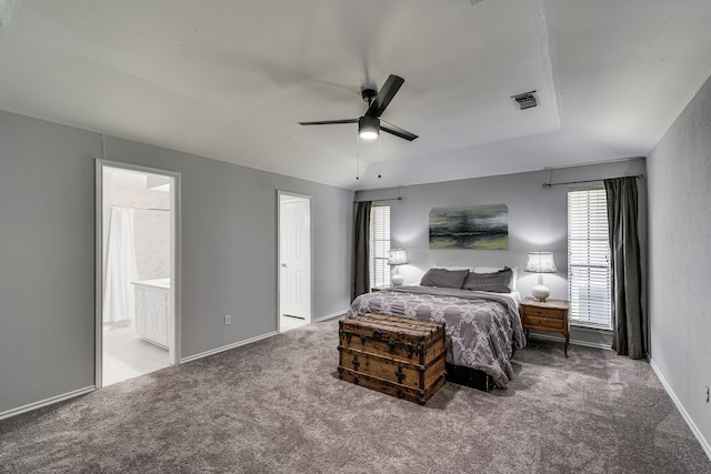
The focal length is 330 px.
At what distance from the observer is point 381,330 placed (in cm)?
302

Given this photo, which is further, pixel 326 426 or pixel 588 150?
pixel 588 150

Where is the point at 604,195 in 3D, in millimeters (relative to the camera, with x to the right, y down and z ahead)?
(3200, -527, 4211)

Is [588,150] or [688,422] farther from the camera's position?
[588,150]

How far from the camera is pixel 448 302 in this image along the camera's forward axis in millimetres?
3559

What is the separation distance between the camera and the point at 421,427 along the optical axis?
2.42 metres

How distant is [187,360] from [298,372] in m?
1.34

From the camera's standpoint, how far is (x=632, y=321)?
384 cm

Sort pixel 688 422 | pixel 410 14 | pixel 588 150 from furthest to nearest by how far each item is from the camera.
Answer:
1. pixel 588 150
2. pixel 688 422
3. pixel 410 14

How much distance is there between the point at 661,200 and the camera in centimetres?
319

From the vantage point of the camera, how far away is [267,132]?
3.82 m

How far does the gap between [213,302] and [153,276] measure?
8.04 feet

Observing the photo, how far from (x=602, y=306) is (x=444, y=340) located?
8.28 ft

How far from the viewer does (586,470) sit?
6.43 ft

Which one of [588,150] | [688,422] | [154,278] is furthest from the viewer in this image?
[154,278]

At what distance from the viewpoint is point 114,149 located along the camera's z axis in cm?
319

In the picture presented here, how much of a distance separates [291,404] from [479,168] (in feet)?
13.2

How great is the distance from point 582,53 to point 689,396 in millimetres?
2611

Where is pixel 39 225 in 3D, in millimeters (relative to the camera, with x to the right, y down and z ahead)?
(-2639, -93, 2740)

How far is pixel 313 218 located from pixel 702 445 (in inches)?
190

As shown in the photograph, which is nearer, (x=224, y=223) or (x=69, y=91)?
(x=69, y=91)

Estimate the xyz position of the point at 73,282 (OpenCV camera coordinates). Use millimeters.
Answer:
(-2514, 407, 2930)

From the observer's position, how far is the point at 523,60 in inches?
91.4
